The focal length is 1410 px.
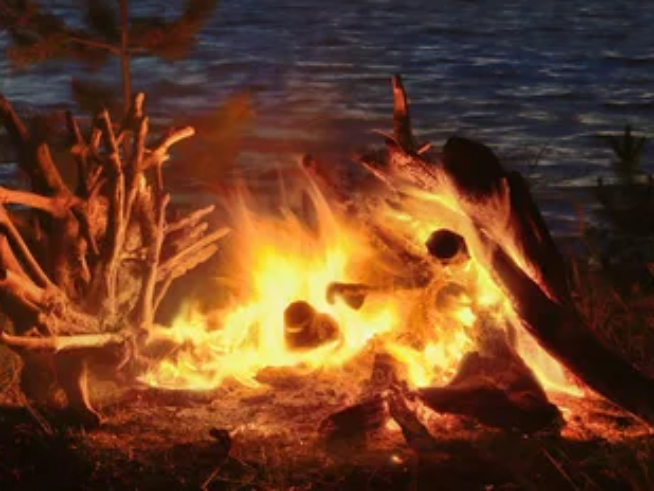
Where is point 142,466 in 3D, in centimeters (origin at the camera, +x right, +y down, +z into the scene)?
(-66, 80, 509)

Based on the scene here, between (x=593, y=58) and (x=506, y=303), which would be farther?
(x=593, y=58)

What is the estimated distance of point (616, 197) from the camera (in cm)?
1209

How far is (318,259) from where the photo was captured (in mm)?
6278

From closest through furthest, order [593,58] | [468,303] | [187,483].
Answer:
1. [187,483]
2. [468,303]
3. [593,58]

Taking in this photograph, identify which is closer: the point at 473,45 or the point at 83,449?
the point at 83,449

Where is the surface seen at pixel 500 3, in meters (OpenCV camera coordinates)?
(8.67, -12.10, 70.32)

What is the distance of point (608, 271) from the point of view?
9110mm

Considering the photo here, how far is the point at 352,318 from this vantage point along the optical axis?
618 cm

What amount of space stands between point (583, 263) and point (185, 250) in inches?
151

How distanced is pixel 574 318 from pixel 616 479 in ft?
2.25

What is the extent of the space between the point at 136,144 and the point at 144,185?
0.30 m

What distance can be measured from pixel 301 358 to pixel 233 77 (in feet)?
94.0

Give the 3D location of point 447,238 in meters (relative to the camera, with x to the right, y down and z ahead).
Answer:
(0.47, -0.03, 5.54)

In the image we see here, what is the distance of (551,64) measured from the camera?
39048mm

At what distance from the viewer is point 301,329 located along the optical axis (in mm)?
6069

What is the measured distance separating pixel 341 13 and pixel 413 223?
5749 centimetres

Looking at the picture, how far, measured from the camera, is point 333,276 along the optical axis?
6.24 meters

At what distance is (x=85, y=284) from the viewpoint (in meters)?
6.10

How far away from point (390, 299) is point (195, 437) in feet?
3.86

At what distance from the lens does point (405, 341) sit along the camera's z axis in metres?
6.06

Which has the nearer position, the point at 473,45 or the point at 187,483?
the point at 187,483

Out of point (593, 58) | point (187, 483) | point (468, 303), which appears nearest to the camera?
point (187, 483)
